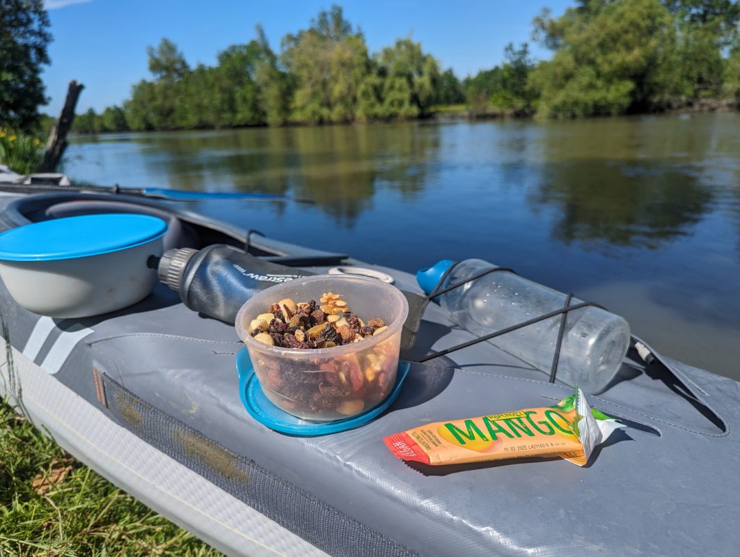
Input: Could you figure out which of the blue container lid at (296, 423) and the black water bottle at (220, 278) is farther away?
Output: That would be the black water bottle.
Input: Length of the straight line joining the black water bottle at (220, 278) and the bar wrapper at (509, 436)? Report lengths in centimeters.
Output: Estimated: 27.1 cm.
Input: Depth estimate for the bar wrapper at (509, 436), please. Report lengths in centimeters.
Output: Around 37.2 cm.
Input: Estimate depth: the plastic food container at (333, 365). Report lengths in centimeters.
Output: About 36.5 cm from the camera.
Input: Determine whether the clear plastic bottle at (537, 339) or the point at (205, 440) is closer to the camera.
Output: The point at (205, 440).
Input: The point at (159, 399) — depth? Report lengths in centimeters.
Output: I'd estimate 48.0 cm.
